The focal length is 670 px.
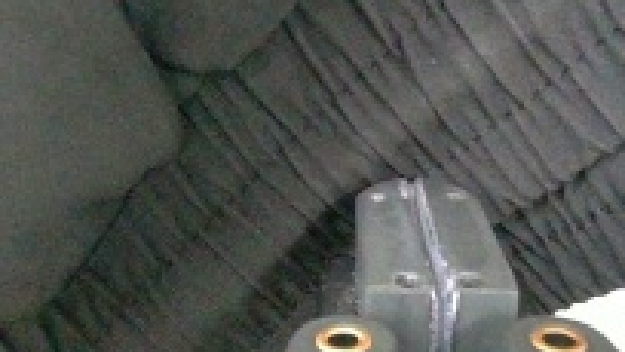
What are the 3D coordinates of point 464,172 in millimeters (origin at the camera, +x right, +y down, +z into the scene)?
(26, 0, 111)

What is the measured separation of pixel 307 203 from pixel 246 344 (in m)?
0.034

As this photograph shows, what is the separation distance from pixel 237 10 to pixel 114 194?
37 mm

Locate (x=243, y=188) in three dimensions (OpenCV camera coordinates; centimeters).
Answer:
(-1.2, 0.2, 12.2)

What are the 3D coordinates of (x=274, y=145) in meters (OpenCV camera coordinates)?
(-0.007, -0.005, 0.119)

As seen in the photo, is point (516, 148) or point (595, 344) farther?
point (516, 148)

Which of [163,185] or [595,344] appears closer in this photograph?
[595,344]

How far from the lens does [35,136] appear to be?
9.8 cm

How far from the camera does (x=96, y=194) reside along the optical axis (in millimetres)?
108

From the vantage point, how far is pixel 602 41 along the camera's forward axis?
96 mm

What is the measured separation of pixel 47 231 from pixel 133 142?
0.066 feet

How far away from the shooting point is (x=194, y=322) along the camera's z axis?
128 millimetres

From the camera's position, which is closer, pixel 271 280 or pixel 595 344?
pixel 595 344

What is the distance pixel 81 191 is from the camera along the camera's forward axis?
0.106 metres

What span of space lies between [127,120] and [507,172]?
0.060 meters

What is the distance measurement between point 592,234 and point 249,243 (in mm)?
60

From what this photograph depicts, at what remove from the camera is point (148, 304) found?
0.422 ft

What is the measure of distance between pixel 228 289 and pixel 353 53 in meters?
0.049

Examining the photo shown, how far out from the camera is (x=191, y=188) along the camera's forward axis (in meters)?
0.124

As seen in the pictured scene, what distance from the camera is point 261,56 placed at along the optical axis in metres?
0.116

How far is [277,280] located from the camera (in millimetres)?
126
